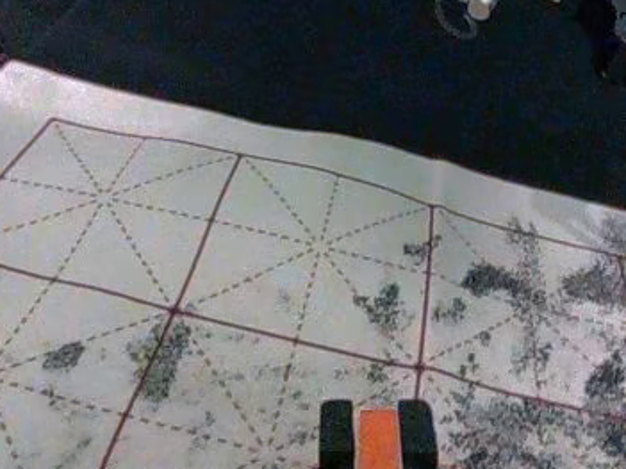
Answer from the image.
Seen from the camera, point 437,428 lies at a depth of 25.9cm.
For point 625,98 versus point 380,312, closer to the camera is point 380,312.
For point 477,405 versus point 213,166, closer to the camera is point 477,405.
